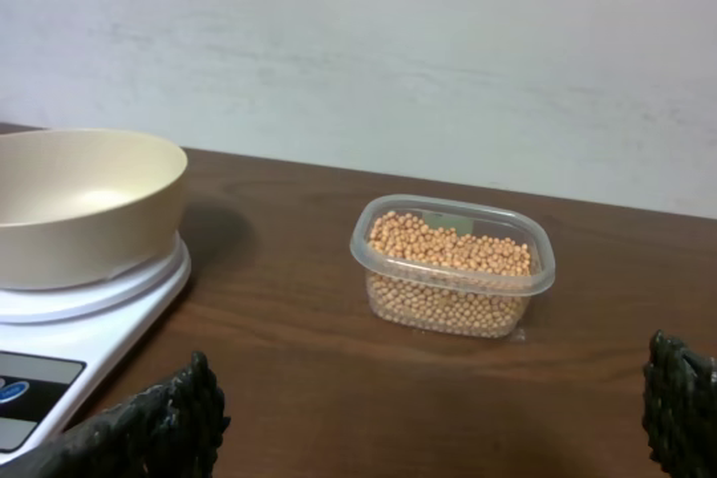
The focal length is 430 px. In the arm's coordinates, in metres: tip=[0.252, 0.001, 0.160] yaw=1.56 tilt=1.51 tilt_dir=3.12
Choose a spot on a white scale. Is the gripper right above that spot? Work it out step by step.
White scale: pixel (72, 327)
Spot straight below the gripper: below the picture
Error right in the picture ≈ -0.217 m
Error up in the picture ≈ 0.151 m
Picture right, in the arm's axes = (cos(yaw), sin(yaw)) = (cos(1.56), sin(1.56)) = (0.011, 1.000)
Picture up, in the arm's axes = (-sin(yaw), cos(yaw)) = (-1.000, 0.011)
Move = error right × picture right + error up × picture up = -0.217 × (0.011, 1.000) + 0.151 × (-1.000, 0.011) = (-0.153, -0.215) m
Target = tip + move = (0.252, 0.001) + (-0.153, -0.215) = (0.099, -0.214) m
Length of the move = √((-0.153)² + (-0.215)²) = 0.264 m
Lined up (within 0.02 m)? 0.264 ≥ 0.02, so no
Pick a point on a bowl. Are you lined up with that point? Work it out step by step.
Bowl: pixel (89, 179)
Spot straight below the gripper: below the picture
Error right in the picture ≈ -0.280 m
Error up in the picture ≈ 0.278 m
Picture right, in the arm's axes = (cos(yaw), sin(yaw)) = (cos(1.56), sin(1.56)) = (0.011, 1.000)
Picture up, in the arm's axes = (-sin(yaw), cos(yaw)) = (-1.000, 0.011)
Move = error right × picture right + error up × picture up = -0.280 × (0.011, 1.000) + 0.278 × (-1.000, 0.011) = (-0.281, -0.277) m
Target = tip + move = (0.252, 0.001) + (-0.281, -0.277) = (-0.029, -0.276) m
Length of the move = √((-0.281)² + (-0.277)²) = 0.395 m
Lined up (within 0.02 m)? 0.395 ≥ 0.02, so no
